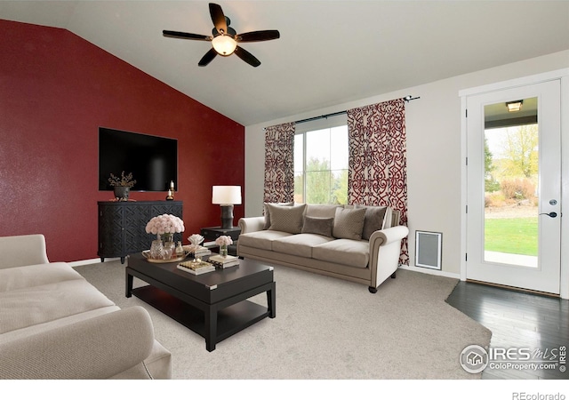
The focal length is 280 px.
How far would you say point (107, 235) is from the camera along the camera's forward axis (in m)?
4.11

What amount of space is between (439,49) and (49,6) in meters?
4.76

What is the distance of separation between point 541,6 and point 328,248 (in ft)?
9.94

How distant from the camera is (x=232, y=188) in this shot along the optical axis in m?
4.84

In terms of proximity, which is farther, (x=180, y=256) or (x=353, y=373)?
(x=180, y=256)

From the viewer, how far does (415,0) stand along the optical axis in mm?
2670

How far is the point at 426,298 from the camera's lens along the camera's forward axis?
295 cm

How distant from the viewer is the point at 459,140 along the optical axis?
3625 mm

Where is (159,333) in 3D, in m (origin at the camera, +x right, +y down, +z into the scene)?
(-0.96, 1.03, 2.16)

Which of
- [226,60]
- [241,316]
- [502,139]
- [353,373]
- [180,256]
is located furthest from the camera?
[226,60]

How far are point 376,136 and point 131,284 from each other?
375cm

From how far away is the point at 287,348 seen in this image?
198cm

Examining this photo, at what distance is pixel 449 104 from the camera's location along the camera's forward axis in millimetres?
3688

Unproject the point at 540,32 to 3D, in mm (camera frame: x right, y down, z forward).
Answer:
(2522, -1654, 2777)

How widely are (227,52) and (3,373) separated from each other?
116 inches

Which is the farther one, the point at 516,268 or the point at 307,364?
the point at 516,268

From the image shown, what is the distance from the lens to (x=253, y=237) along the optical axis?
4.23m

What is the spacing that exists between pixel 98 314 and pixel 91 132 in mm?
3702

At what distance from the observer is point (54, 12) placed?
11.9 ft

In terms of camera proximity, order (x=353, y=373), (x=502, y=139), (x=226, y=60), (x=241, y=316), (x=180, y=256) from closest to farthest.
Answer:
(x=353, y=373) → (x=241, y=316) → (x=180, y=256) → (x=502, y=139) → (x=226, y=60)

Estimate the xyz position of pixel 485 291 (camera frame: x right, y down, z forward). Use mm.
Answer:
(2285, 1034, 3193)

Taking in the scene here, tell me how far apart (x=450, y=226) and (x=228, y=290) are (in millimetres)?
3059

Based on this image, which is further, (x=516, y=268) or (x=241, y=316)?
(x=516, y=268)
